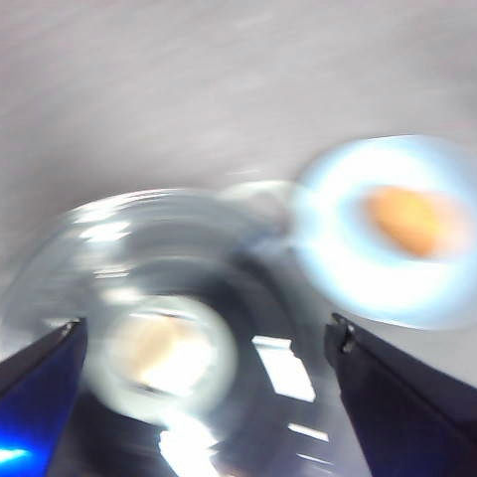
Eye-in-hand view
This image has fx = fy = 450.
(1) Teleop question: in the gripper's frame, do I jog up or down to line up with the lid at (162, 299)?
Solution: down
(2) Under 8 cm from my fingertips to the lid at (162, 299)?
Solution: no
